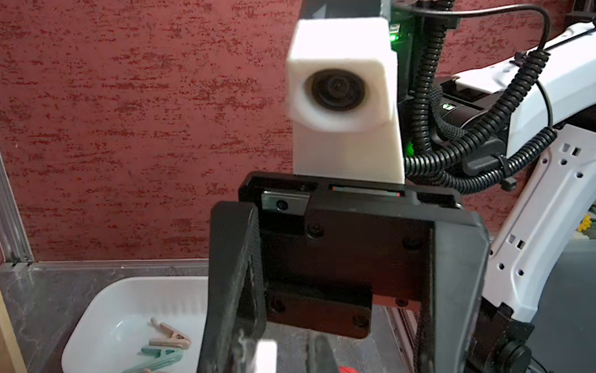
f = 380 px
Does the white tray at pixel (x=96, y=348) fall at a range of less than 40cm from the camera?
no
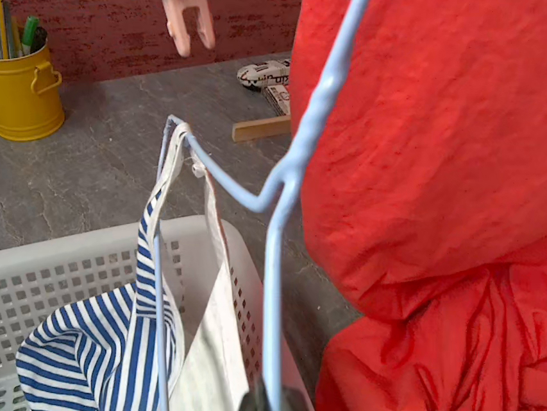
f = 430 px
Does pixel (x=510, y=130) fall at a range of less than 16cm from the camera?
no
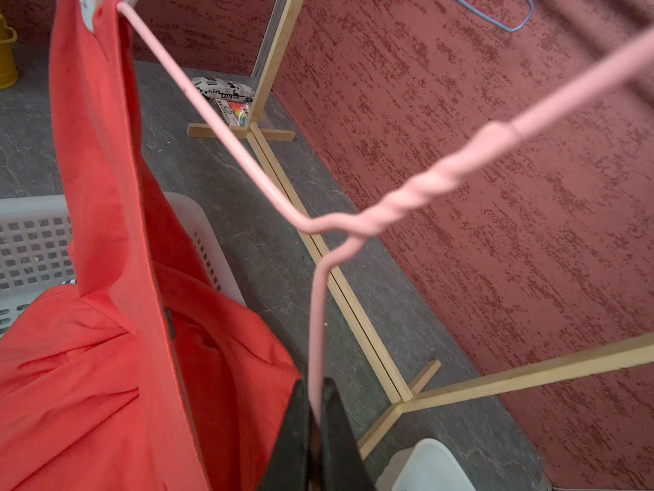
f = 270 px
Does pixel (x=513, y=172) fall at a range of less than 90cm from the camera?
yes
